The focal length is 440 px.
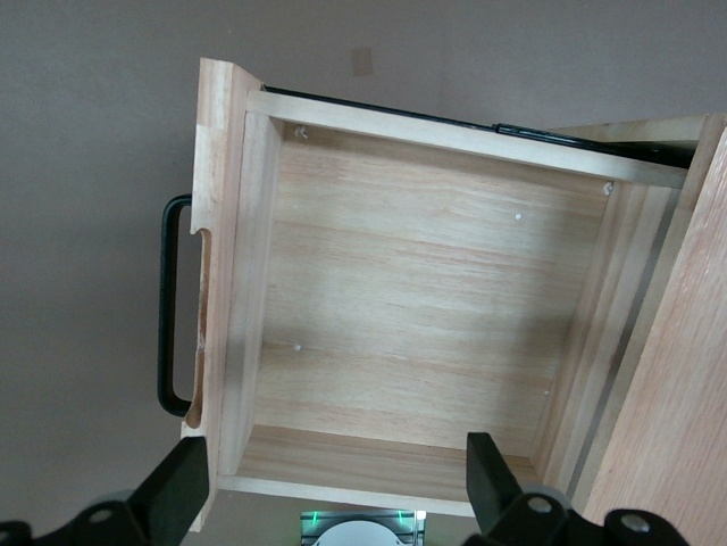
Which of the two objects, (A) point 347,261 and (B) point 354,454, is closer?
(A) point 347,261

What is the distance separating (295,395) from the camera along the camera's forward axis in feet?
1.29

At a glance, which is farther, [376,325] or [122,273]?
[122,273]

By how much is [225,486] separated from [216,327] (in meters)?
0.15

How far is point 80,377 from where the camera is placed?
61.3 cm

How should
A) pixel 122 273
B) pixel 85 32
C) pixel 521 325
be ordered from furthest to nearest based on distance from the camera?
1. pixel 122 273
2. pixel 85 32
3. pixel 521 325

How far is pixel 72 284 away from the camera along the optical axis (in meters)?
0.58

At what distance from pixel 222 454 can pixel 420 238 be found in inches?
8.78

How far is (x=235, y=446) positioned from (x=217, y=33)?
445mm

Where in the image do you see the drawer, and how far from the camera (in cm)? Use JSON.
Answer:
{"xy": [420, 295], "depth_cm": 37.0}

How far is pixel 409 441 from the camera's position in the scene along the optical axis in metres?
0.41

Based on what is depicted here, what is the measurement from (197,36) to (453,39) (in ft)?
0.97

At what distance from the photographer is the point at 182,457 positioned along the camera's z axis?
0.13 meters

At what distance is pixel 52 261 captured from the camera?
56.7cm

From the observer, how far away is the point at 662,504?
0.29m

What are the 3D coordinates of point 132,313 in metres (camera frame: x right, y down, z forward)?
(-0.315, 0.045, 0.589)

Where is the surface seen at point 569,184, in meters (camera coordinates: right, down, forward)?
(0.158, -0.074, 0.343)

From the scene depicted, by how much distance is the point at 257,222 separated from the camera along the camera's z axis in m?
0.29
